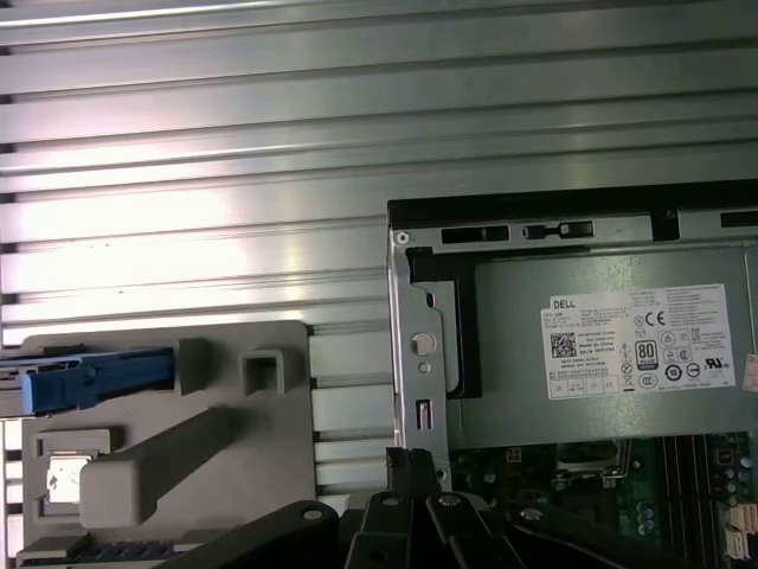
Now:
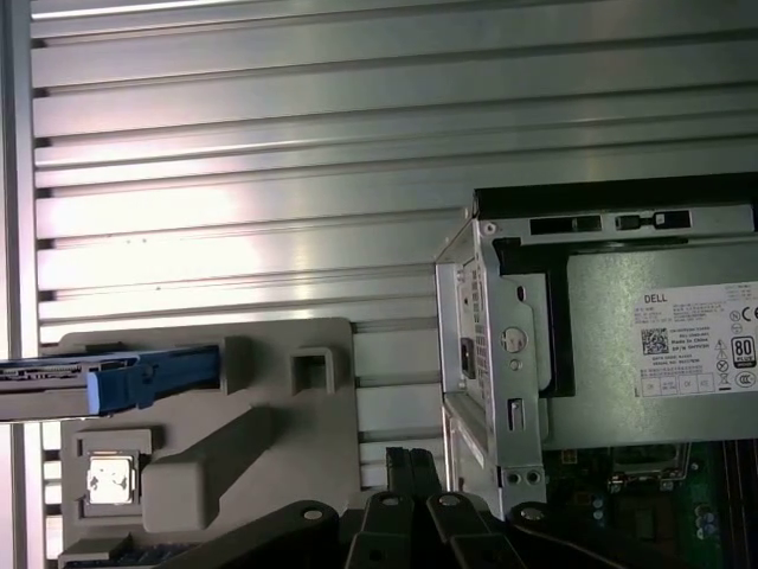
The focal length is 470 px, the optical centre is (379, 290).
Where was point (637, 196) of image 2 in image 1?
[543, 207]
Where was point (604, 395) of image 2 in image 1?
[514, 396]
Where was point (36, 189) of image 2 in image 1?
[0, 194]
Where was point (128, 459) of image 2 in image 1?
[87, 458]
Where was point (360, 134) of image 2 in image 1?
[317, 142]
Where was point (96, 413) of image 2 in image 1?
[31, 413]
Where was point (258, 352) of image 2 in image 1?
[216, 354]
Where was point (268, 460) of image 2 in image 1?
[225, 459]
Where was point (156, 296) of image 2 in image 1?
[119, 299]
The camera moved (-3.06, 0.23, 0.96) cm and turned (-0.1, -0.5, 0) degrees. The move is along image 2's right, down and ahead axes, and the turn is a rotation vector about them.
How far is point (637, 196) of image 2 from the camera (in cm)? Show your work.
Same point in image 1: (543, 207)
Lens distortion: small
Corrected for the turn = (543, 207) rotated by (0.1, 0.5, 0) degrees = (548, 206)
Parallax in x = 548 - 637 = -89 px
Pixels from centre = 548 - 379 = 169 px
Depth = (focal length * move right - pixels from centre * move ahead) / parallax = (470 * (-3.06) - 169 * 0.96) / (-89) = (-1438.2 - 162.24) / (-89) = -1600.44 / (-89) = 18.0 cm
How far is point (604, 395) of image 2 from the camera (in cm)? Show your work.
Same point in image 1: (514, 396)
Lens distortion: small
Corrected for the turn = (514, 396) rotated by (0.1, 0.5, 0) degrees = (518, 395)
Parallax in x = 518 - 604 = -86 px
Pixels from centre = 518 - 379 = 139 px
Depth = (focal length * move right - pixels from centre * move ahead) / parallax = (470 * (-3.06) - 139 * 0.96) / (-86) = (-1438.2 - 133.44) / (-86) = -1571.64 / (-86) = 18.3 cm
